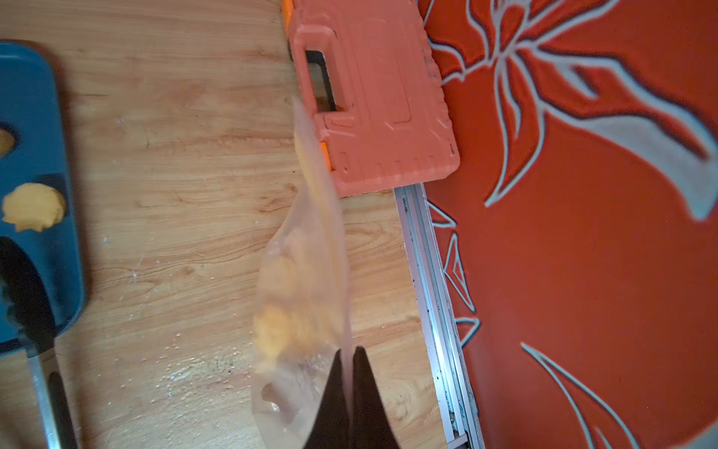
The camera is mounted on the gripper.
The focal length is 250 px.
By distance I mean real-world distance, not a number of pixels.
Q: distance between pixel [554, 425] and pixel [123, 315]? Approximately 471mm.
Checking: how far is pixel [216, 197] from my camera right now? About 290mm.
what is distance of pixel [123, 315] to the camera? That's 246mm.
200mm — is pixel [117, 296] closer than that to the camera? no
